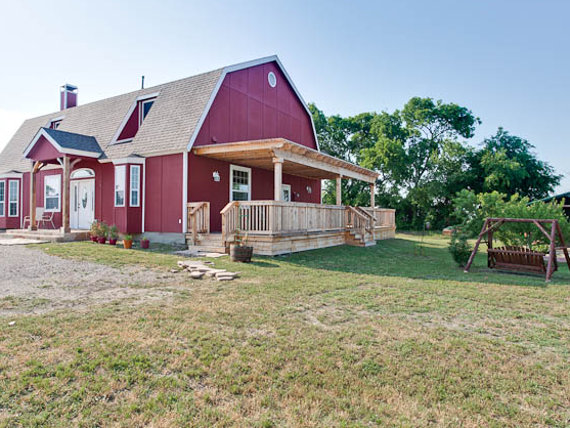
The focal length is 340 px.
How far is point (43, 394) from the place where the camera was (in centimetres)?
239

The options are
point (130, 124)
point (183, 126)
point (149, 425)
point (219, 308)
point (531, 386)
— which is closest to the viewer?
point (149, 425)

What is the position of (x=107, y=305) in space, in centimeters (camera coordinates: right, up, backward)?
(-237, -123, -451)

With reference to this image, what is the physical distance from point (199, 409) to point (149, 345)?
1.14m

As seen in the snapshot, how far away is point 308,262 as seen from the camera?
8730 mm

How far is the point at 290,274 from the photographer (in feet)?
22.9

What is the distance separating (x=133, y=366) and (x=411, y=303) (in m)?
3.76

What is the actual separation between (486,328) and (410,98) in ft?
92.7

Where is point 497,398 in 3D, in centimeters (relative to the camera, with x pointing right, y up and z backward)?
(155, -135, -255)

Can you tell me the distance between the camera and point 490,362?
3.11 metres

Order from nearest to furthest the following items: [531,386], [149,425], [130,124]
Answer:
1. [149,425]
2. [531,386]
3. [130,124]

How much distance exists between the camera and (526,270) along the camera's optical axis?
7.99 metres

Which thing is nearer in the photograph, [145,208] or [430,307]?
[430,307]

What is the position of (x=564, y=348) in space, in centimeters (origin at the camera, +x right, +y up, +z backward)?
(278, -134, -349)

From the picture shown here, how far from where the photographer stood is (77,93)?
19.0m

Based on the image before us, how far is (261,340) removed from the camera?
11.3ft

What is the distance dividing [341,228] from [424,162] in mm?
18393

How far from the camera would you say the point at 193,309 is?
14.5ft

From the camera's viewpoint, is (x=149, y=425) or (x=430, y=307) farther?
(x=430, y=307)

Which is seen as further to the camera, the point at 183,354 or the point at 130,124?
the point at 130,124

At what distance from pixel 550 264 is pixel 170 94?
13.1m

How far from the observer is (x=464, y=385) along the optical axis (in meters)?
2.71

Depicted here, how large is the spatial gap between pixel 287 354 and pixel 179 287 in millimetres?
3192
